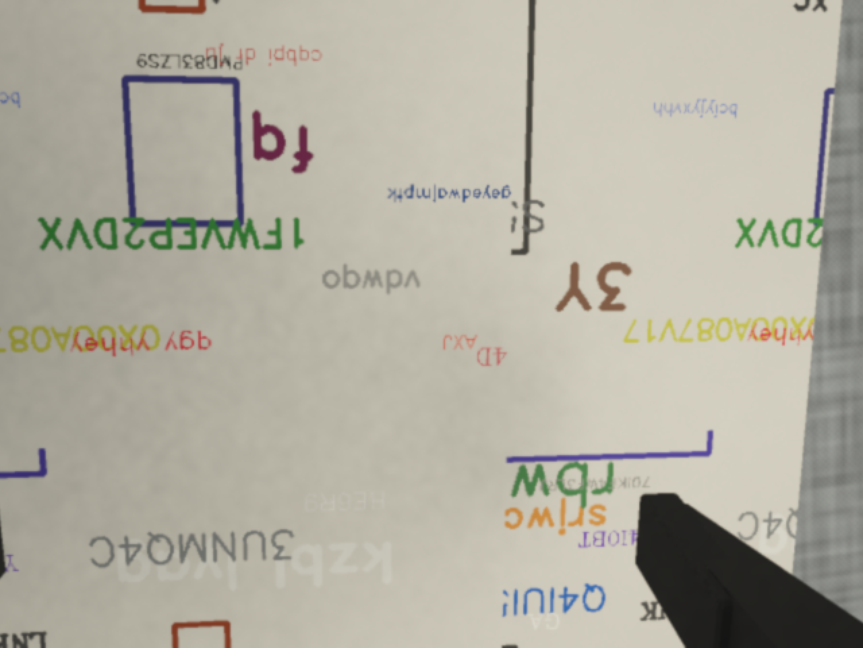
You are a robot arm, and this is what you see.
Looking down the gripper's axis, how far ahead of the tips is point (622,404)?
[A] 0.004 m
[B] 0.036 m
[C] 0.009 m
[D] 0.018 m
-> [B]
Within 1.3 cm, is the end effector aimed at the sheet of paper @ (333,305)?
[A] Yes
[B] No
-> [B]
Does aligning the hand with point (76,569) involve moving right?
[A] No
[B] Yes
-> [A]
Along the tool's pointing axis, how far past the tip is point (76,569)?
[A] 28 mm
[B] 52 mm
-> [A]
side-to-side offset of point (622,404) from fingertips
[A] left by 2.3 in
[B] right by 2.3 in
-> [B]
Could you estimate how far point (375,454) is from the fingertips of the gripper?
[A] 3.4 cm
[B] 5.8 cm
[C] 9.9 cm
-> [A]
